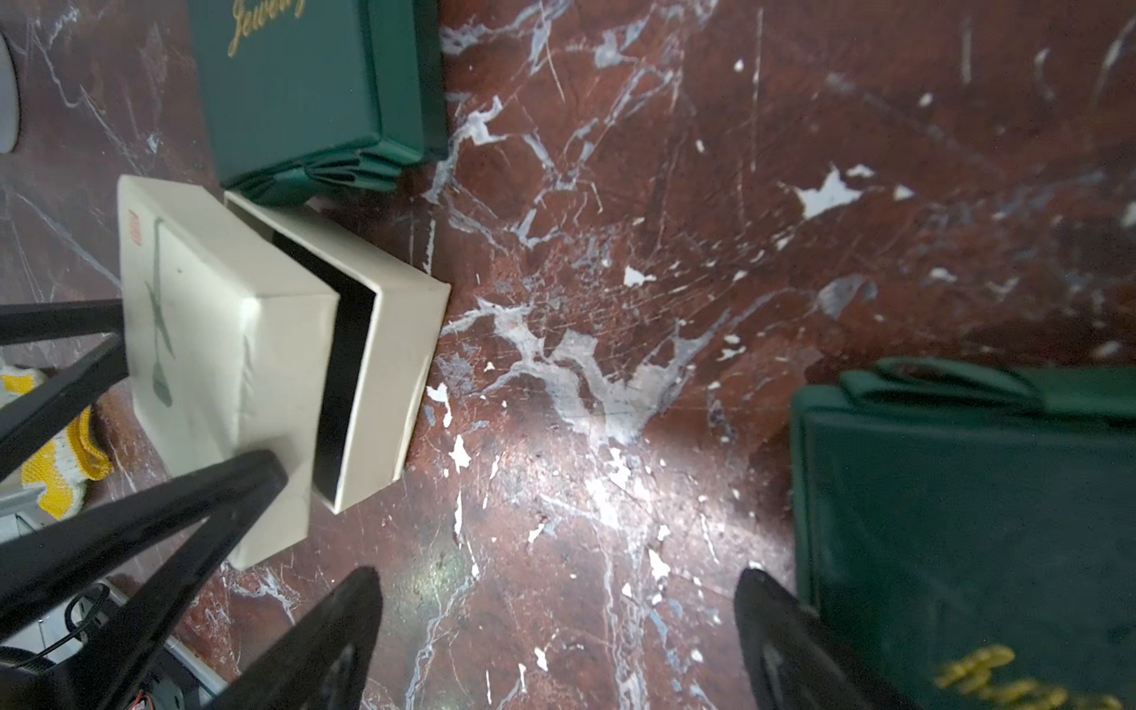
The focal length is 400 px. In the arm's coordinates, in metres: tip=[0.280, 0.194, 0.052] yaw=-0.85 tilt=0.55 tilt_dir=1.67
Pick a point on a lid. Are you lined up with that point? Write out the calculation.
Lid: pixel (226, 345)
Going straight down, the gripper lands at: (615, 498)
Offset right in the image ≈ -0.079 m
Offset up in the image ≈ 0.051 m
Image right, in the arm's axes = (cos(yaw), sin(yaw)) = (cos(-0.85), sin(-0.85)) = (0.660, -0.751)
Image up, in the arm's axes = (-sin(yaw), cos(yaw)) = (0.751, 0.660)
Move = offset right · image right + offset up · image up = -0.079 · (0.660, -0.751) + 0.051 · (0.751, 0.660) = (-0.014, 0.093) m
New position = tip + move = (0.280, 0.194) + (-0.014, 0.093) = (0.266, 0.287) m
Distance to move = √((-0.014)² + 0.093²) = 0.094 m
Lined up (within 0.02 m)? 0.094 ≥ 0.02, so no
